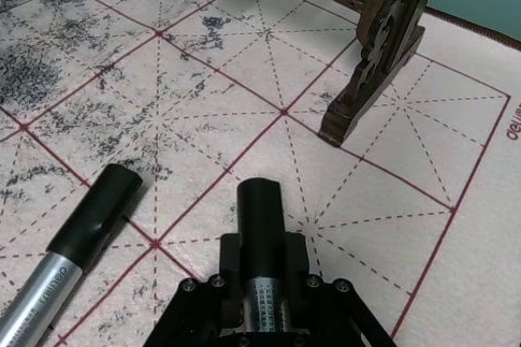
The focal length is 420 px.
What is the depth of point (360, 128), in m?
0.229
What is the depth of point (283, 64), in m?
0.260
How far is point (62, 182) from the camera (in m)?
0.202
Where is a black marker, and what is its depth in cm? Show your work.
Pixel: (81, 239)
Edges: (39, 263), (73, 288)
Size in the image = √((73 − 39)² + (288 − 263)²) = 42 px
True size ≈ 1.6 cm
Depth = focal length × true size / size in the image = 420 × 1.6 / 42 = 16.0 cm
